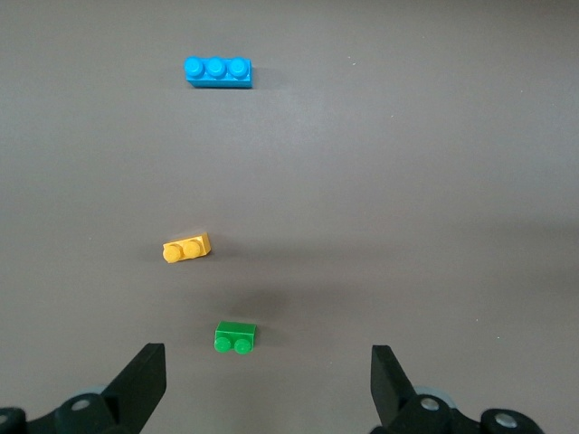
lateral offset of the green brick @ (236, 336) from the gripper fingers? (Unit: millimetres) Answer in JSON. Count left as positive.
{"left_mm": 80}
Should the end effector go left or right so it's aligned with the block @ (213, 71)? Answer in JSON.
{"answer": "left"}
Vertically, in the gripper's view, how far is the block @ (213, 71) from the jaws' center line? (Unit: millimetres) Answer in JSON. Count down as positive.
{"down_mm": -246}
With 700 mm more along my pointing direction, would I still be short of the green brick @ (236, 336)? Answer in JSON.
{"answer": false}
